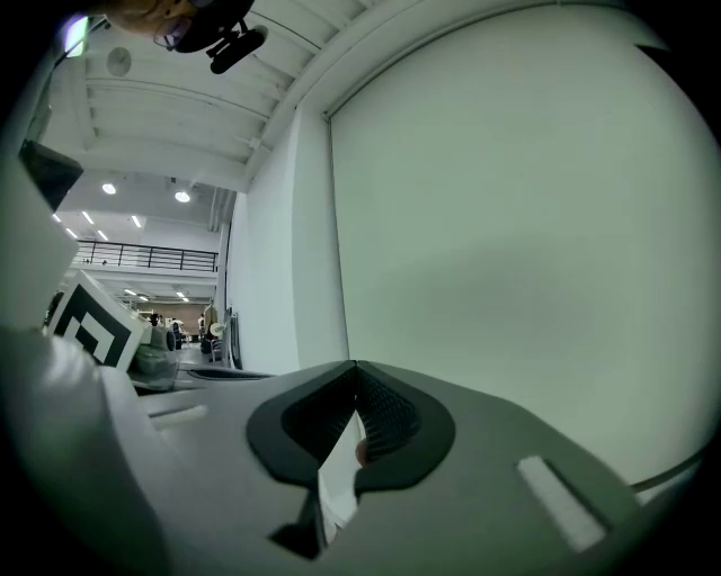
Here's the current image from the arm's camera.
Give me the range from the camera to the surface at column 329, row 344.
[1] 12.0 inches
[2] 23.4 inches
[3] 6.2 inches
Answer: 2
Measure the straight-line distance from the surface at column 417, row 402 to the surface at column 385, row 190.
[1] 13.0 inches
[2] 23.4 inches
Answer: 2
So which is further, the surface at column 320, row 204 or the surface at column 391, row 315?
[1] the surface at column 320, row 204
[2] the surface at column 391, row 315
Answer: 1
Please report the distance between the lens and the surface at column 385, row 190.
[1] 21.0 inches
[2] 12.9 inches
Answer: 1
